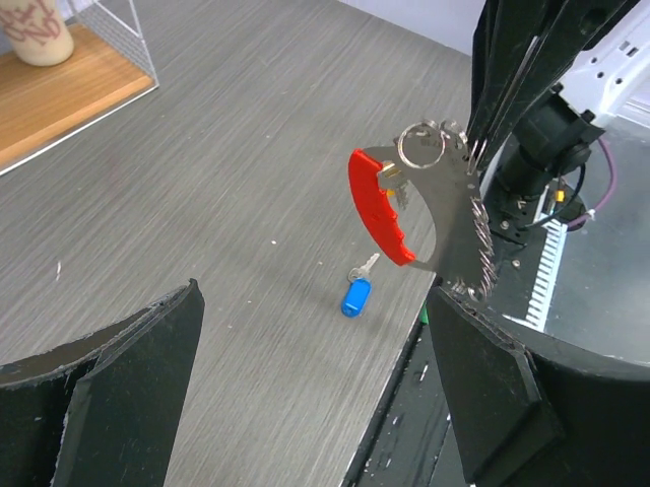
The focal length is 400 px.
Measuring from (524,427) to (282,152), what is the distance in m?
0.512

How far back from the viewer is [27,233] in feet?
1.490

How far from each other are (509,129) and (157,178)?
442 millimetres

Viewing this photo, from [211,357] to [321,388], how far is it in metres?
0.117

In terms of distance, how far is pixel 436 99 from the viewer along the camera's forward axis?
64.6 centimetres

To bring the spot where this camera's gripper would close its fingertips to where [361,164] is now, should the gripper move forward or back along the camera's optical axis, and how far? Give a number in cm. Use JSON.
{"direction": "forward", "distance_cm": 9.3}

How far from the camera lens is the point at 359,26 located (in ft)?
2.366

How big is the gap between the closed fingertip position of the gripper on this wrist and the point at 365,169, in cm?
11.6

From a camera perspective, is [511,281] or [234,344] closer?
[234,344]

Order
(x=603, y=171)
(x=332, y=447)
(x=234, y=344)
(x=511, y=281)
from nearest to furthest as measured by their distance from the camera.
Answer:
(x=332, y=447) → (x=234, y=344) → (x=511, y=281) → (x=603, y=171)

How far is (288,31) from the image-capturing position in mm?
691

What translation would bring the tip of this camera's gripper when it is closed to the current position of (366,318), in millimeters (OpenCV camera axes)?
(48, 63, 300)

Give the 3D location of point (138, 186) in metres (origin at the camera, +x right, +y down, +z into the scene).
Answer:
(-0.237, -0.075, 0.501)

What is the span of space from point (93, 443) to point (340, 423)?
13.75 inches

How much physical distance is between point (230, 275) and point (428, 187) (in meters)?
0.291

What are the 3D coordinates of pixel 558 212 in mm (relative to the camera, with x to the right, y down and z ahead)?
(324, -46, 551)

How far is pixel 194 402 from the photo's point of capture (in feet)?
1.270

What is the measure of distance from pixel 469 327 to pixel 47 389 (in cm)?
9.5

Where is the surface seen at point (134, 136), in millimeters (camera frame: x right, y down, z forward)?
(-261, -149, 540)

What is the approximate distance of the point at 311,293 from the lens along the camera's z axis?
0.456 metres

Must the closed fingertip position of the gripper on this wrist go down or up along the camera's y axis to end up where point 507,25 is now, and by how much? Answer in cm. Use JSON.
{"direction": "up", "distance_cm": 11.1}

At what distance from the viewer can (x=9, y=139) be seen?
50.1cm

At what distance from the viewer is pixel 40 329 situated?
405mm

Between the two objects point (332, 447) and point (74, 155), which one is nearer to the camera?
point (332, 447)

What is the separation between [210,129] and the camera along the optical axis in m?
0.561

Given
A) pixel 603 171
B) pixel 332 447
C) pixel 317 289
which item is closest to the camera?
pixel 332 447

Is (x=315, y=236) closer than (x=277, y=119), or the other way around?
(x=315, y=236)
